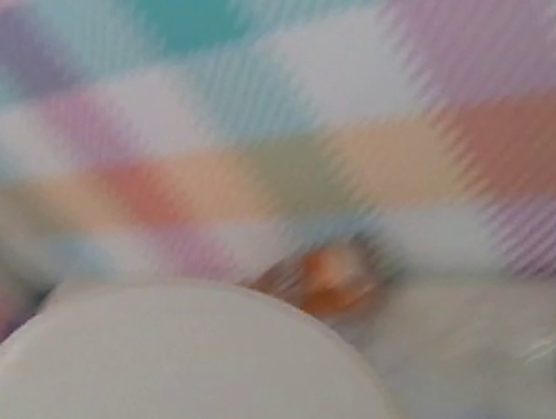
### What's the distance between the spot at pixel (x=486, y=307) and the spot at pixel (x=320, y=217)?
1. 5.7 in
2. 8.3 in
1. 5.7 in

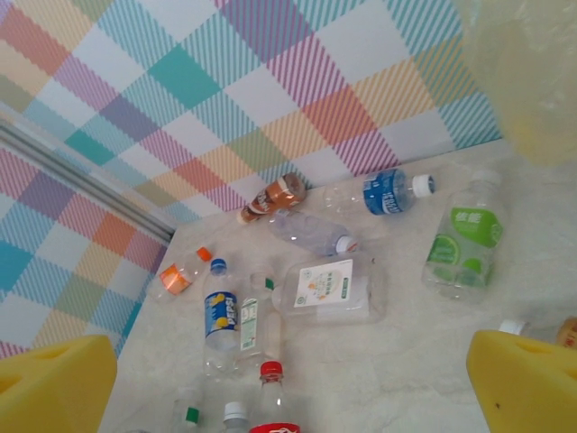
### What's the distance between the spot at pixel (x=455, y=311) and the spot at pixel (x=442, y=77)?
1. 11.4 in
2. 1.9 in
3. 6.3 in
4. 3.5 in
1. 11.4 in

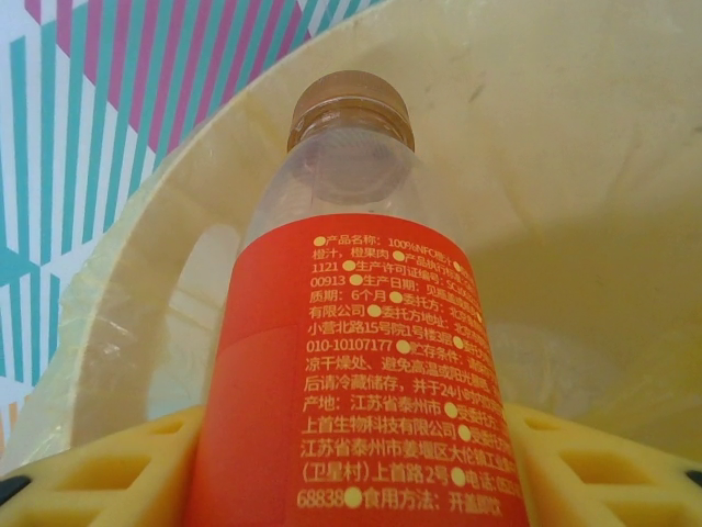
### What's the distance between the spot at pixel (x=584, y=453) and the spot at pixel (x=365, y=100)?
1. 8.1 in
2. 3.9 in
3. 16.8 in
2. 3.9 in

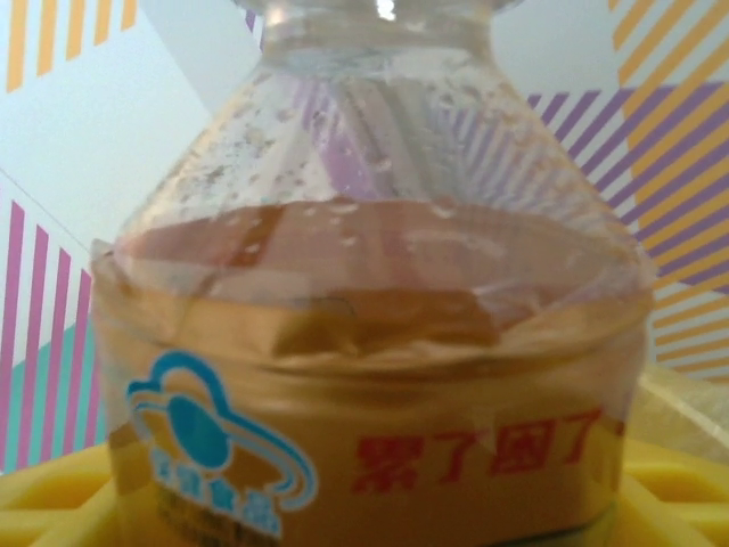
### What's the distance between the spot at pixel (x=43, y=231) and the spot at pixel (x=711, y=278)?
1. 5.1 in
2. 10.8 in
2. 10.8 in

